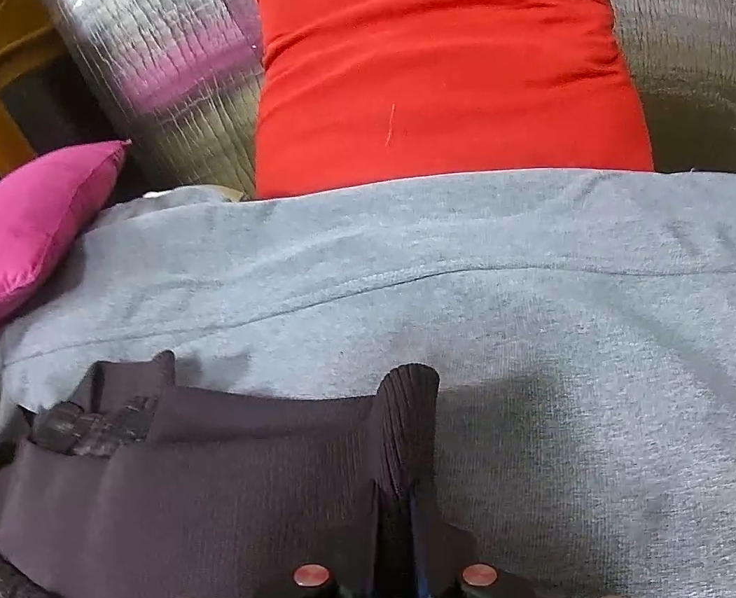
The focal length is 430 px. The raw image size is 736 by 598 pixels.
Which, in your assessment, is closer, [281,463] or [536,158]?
[281,463]

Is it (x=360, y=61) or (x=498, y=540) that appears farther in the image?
(x=360, y=61)

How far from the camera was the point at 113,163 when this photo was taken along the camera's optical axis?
1.552 ft

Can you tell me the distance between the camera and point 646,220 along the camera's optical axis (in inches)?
8.10

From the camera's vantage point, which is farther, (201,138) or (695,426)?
(201,138)

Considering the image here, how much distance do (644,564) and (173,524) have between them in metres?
0.167

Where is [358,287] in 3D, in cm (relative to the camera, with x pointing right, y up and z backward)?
(-0.5, 0.6, -23.8)

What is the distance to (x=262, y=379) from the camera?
0.215 metres

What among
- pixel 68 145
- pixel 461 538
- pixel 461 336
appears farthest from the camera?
pixel 68 145

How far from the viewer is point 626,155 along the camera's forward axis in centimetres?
28.6

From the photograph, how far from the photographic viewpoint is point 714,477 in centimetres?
10.3

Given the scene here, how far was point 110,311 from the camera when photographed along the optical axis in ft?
0.981

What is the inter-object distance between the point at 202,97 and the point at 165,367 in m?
0.563

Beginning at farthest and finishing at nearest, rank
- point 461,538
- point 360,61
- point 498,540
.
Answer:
point 360,61, point 498,540, point 461,538

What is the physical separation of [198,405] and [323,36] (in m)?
0.375

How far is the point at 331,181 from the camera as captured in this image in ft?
1.187

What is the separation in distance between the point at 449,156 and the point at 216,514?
11.51 inches

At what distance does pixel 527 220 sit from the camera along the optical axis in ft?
0.766

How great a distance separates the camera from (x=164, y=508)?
142 millimetres

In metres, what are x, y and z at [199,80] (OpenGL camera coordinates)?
(-0.268, 0.362, -0.597)

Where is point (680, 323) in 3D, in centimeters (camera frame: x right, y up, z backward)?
(13.6, -0.5, -15.3)

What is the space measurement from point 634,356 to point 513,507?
8.1cm

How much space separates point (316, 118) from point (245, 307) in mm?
209
